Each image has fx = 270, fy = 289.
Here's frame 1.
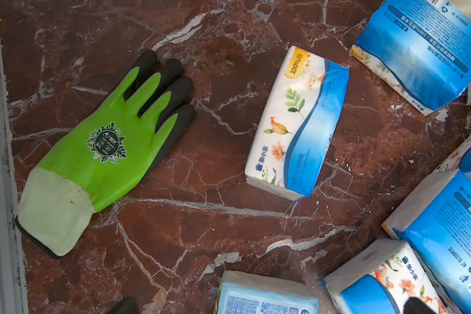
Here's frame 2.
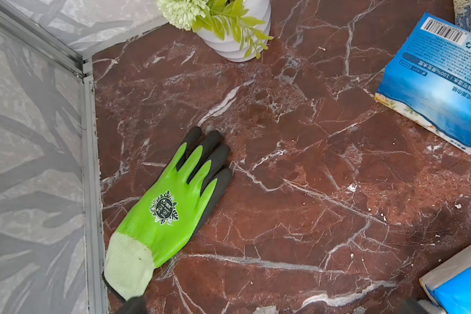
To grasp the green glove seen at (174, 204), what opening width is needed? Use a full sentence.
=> From the image, the width of the green glove seen at (174, 204) is estimated at 9.3cm.
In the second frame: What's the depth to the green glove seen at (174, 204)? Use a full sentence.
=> The camera sees the green glove seen at (174, 204) at a depth of 37.1cm.
